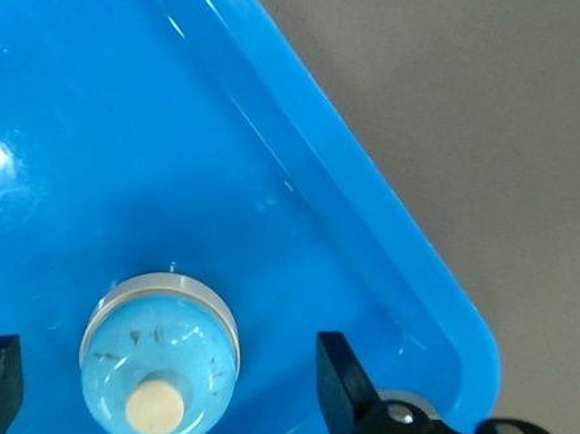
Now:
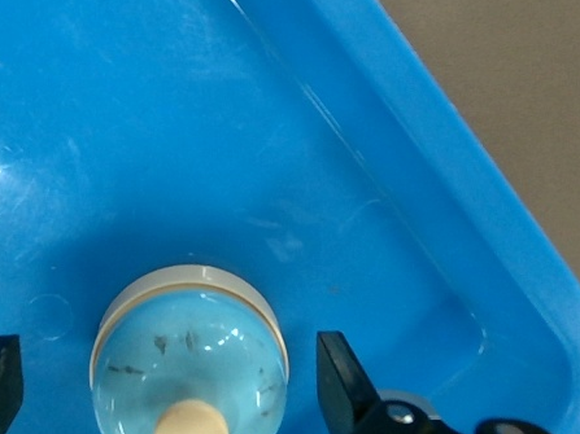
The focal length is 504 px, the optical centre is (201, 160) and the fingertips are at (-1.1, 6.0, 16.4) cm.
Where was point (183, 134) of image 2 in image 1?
[158, 164]
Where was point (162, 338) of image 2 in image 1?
[135, 332]
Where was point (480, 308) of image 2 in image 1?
[399, 315]
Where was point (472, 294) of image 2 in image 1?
[392, 303]
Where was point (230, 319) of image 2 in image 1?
[190, 318]
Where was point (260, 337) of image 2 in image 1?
[214, 334]
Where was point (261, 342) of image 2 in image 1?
[214, 338]
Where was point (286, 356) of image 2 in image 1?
[238, 349]
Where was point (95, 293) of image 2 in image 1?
[86, 293]
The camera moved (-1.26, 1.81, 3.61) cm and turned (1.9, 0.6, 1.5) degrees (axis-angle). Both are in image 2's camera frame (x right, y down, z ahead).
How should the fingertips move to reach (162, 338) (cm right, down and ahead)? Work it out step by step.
Match in image 1: (135, 332)
Lens distortion: small
Corrected for the turn = (135, 332) rotated by (-1.9, -0.6, -1.5) degrees = (134, 353)
Disparity in x = 134 - 162 = -28 px
Pixels from centre = 134 - 201 = -67 px
Depth = (focal length × move right - pixels from centre × move ahead) / disparity = (504 × (-1.26) - (-67) × 3.61) / (-28) = (-635.04 - (-241.87)) / (-28) = -393.17 / (-28) = 14.0 cm
Right of the camera = (x - centre x) × depth / focal length = (162 - 201) × 14.0 / 504 = -1.1 cm
Down from the camera = (y - centre y) × depth / focal length = (338 - 160) × 14.0 / 504 = 4.9 cm
From the fingertips = (right, down, depth) - fingertips = (-1.1, 4.9, 14.0) - (-1.1, 6.0, 16.4) = (0.0, -1.1, -2.4) cm
Between the fingers? maybe
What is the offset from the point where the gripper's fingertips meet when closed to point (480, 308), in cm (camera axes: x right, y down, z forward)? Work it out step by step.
Match in image 1: (399, 315)
Lens distortion: small
Corrected for the turn = (399, 315) rotated by (-1.9, -0.6, -1.5) degrees = (399, 328)
Disparity in x = 399 - 480 = -81 px
Pixels from centre = 399 - 201 = 198 px
Depth = (focal length × move right - pixels from centre × move ahead) / disparity = (504 × (-1.26) - 198 × 3.61) / (-81) = (-635.04 - 714.78) / (-81) = -1349.82 / (-81) = 16.7 cm
Right of the camera ≈ 9.4 cm
Down from the camera ≈ 5.0 cm
From the fingertips = (right, down, depth) - fingertips = (9.4, 5.0, 16.7) - (-1.1, 6.0, 16.4) = (10.5, -1.0, 0.3) cm
Between the fingers? no
